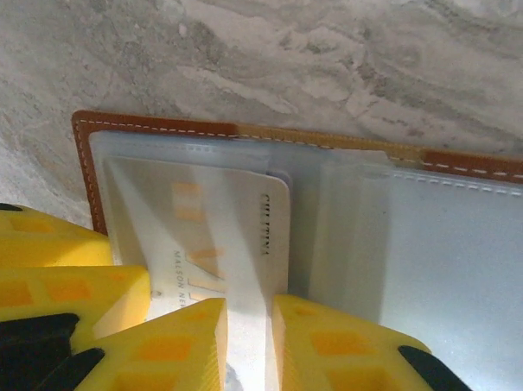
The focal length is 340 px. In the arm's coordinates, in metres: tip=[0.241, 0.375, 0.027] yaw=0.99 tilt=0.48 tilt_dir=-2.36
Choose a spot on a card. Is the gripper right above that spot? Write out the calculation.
Card: at (220, 227)
Going straight down, the gripper lands at: (255, 306)
Offset right in the picture ~ -0.010 m
Offset up in the picture ~ 0.024 m
Picture right, in the arm's axes = (cos(yaw), sin(yaw)) = (cos(0.99), sin(0.99)) = (0.549, 0.836)
Picture up, in the arm's axes = (-sin(yaw), cos(yaw)) = (-0.836, 0.549)
Move = offset right * picture right + offset up * picture up = -0.010 * (0.549, 0.836) + 0.024 * (-0.836, 0.549) = (-0.026, 0.005) m
Goal = tip + move = (0.241, 0.375) + (-0.026, 0.005) = (0.215, 0.380) m
Length of the move = sqrt((-0.026)**2 + 0.005**2) = 0.026 m
Lined up (within 0.02 m)? 0.026 >= 0.02, so no
